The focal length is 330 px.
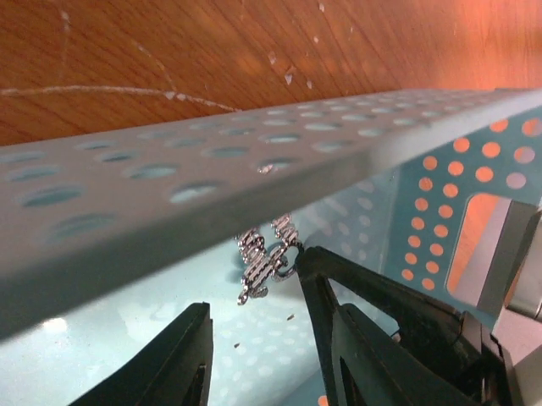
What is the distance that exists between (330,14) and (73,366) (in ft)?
0.576

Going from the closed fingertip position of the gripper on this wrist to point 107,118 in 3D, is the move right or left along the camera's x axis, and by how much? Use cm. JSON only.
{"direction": "left", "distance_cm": 5.0}

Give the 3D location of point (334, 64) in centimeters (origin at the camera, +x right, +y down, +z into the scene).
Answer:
(3.2, -6.7, 15.9)

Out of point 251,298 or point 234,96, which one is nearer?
point 234,96

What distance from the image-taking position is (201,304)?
96mm

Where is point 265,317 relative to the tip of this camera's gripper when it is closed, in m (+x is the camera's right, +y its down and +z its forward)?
(-0.003, 0.029, 0.090)

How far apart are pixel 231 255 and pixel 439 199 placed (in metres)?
0.147

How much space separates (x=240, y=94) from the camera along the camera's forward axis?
12.8cm

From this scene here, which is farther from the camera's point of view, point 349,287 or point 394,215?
point 394,215

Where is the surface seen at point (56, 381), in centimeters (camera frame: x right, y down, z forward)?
(-7.4, 6.2, 11.4)

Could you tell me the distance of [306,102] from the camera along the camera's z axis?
0.147 m

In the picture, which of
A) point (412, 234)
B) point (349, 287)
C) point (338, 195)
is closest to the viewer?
point (349, 287)

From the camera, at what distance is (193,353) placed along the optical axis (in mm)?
86

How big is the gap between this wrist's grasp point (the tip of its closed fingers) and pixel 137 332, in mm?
66

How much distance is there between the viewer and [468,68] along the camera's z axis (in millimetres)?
264

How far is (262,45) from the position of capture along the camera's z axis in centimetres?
12.8

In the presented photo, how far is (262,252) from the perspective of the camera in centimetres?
16.4

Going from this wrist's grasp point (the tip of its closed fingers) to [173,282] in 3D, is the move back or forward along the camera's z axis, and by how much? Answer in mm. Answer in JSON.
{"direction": "forward", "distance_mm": 39}

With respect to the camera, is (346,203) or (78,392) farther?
(346,203)

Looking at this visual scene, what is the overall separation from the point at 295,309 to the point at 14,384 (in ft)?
0.452

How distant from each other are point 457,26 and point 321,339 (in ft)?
0.755

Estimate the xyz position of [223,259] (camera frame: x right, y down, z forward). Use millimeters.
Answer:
(-20, 25, 149)

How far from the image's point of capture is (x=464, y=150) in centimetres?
19.7

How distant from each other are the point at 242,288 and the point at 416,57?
0.176 metres

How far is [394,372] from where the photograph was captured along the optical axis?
0.061 metres

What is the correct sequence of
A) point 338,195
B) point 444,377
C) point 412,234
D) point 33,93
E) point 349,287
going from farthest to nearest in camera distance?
point 412,234 → point 338,195 → point 349,287 → point 444,377 → point 33,93

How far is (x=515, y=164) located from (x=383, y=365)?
17.1cm
